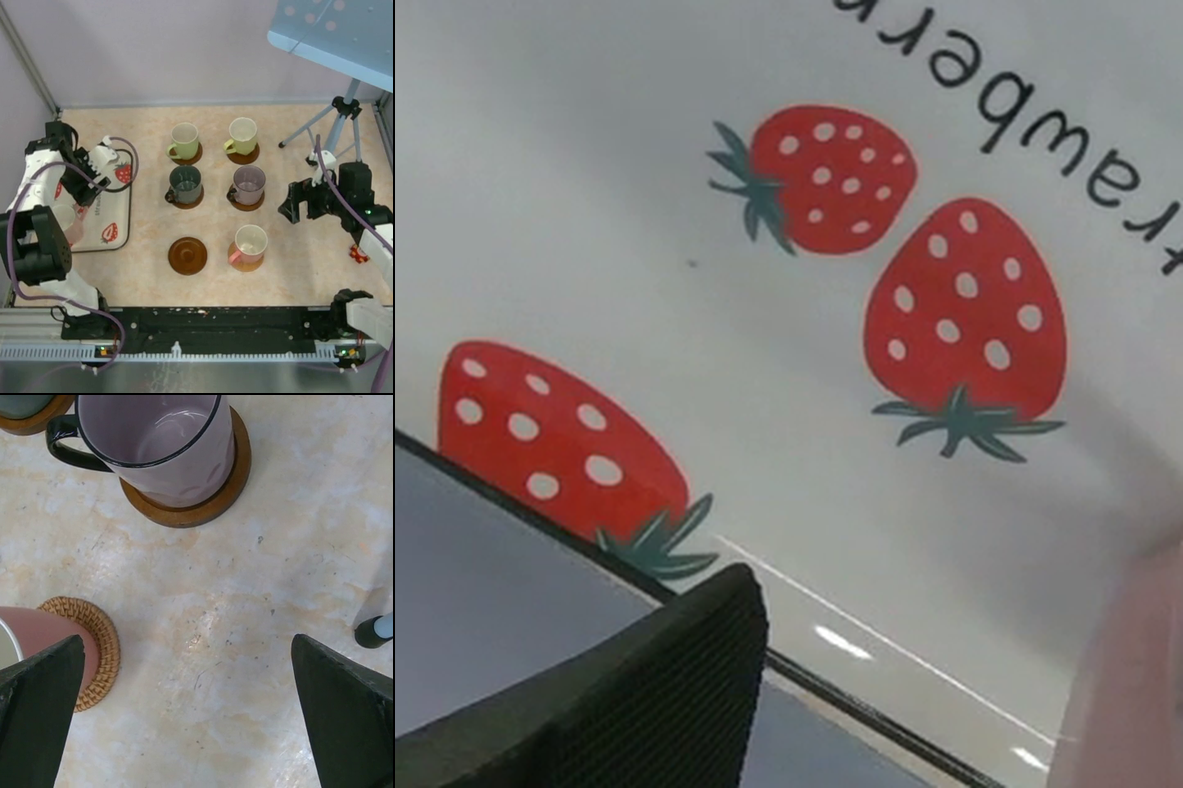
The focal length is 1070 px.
Question: How far does pixel (926, 689) lie from the point of view of this shot?
Answer: Its depth is about 29.5 centimeters.

Question: Are the camera and pixel (460, 181) separated by more than 10 centimeters?
Answer: Yes

Question: How far off is pixel (834, 243) from whoever took this picture?
Answer: Around 23.5 centimeters.

Question: Pixel (418, 189) from pixel (1137, 643), distance?
Answer: About 18.7 centimeters, straight-line.

Question: distance from pixel (1057, 85) to pixel (926, 689)?
Answer: I'd say 17.1 centimeters.

